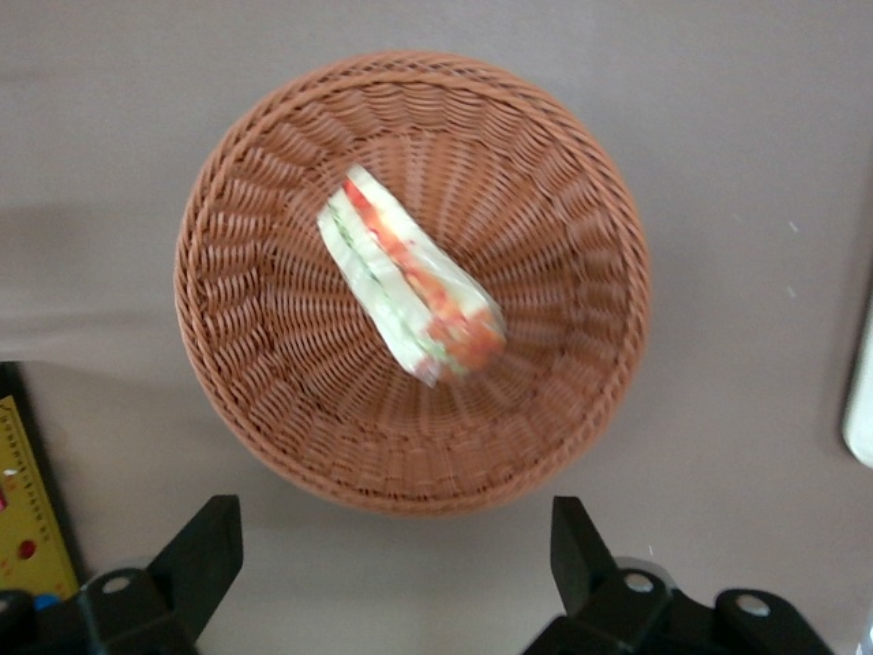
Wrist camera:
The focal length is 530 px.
1. Robot, how far forward along the gripper's pointing direction is the basket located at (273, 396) from your fingertips (cm)?
Close to 21.2 cm.
2. By how much, and which way, is the basket off to the side of the gripper (cm)?
Just about 10.5 cm to the left.
